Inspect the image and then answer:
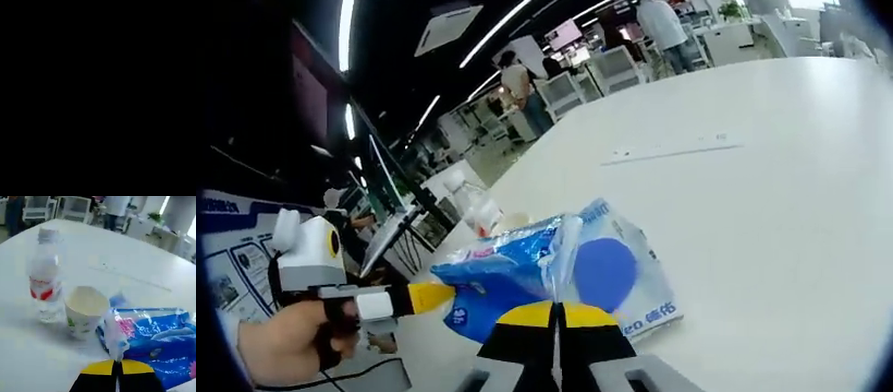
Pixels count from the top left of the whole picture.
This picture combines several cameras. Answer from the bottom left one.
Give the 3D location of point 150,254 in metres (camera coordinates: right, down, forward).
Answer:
(0.300, -0.233, 0.742)

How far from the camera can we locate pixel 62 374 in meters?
0.190

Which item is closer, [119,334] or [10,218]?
[119,334]

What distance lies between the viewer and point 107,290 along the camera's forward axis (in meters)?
0.382

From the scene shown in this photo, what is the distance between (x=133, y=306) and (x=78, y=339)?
6.92 inches

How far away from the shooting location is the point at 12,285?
31.3cm

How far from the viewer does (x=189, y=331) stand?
0.135m

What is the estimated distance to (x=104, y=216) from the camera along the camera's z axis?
2.429m

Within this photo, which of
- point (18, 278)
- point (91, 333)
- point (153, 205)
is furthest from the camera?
point (153, 205)

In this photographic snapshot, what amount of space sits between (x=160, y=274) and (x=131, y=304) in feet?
0.965

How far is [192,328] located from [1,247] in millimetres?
660

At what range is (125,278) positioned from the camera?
0.454 metres

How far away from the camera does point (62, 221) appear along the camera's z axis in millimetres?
905

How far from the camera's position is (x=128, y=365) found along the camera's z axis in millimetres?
93

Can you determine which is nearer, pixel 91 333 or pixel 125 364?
pixel 125 364

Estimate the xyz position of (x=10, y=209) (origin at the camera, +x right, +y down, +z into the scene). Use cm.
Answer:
(-203.7, -193.0, 226.0)
